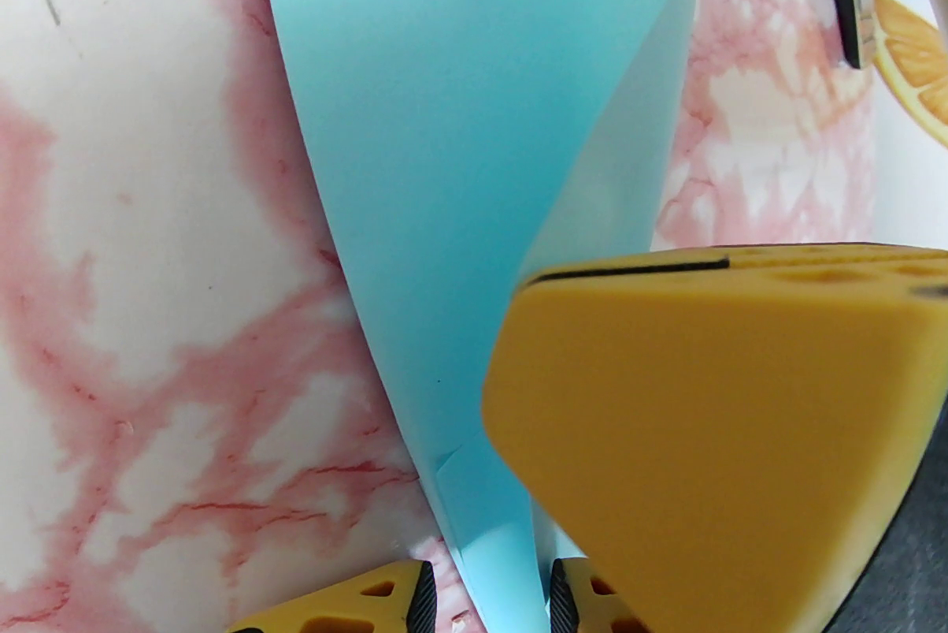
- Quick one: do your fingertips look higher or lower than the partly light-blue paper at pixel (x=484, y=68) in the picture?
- Lower.
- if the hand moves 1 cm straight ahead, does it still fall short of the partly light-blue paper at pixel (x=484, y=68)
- Yes.
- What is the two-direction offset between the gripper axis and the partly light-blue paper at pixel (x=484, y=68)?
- Right 0.6 cm, up 8.2 cm.
